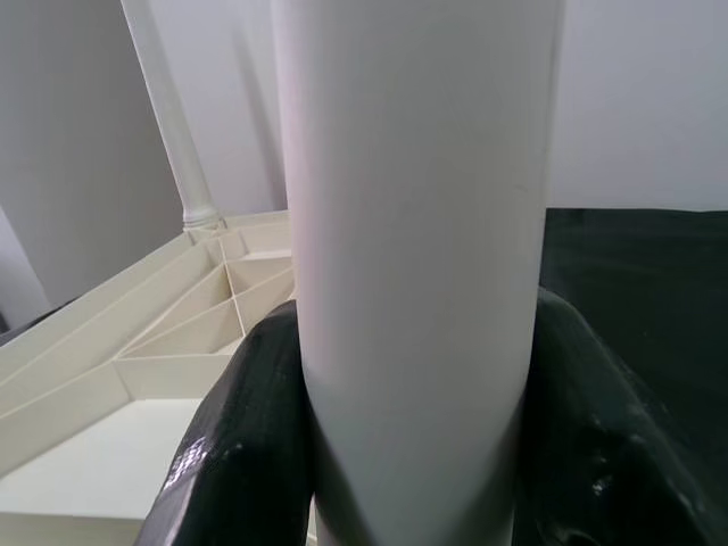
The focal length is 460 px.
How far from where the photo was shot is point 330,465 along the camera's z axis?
2.54 inches

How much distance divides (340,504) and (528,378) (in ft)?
0.106

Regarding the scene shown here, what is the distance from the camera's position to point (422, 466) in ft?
0.197

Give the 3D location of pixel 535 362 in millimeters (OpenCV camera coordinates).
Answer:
(23, 13, 63)

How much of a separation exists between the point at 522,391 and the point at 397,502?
23 mm

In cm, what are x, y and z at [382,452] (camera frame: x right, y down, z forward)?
(0.2, 2.4, 6.0)

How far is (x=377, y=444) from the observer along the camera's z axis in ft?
0.198

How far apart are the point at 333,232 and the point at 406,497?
3.7 cm

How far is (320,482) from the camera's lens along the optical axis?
0.219 feet

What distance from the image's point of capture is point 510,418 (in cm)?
6.2

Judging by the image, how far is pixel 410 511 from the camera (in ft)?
0.203

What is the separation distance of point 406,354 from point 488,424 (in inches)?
0.61

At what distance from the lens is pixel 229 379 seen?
6.2 centimetres

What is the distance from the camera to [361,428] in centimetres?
6.1

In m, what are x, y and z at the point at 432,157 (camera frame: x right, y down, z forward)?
(0.008, -0.013, 0.054)

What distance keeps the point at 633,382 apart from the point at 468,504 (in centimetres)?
2.7

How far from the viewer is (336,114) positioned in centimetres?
5.5

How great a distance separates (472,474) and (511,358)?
0.65 inches
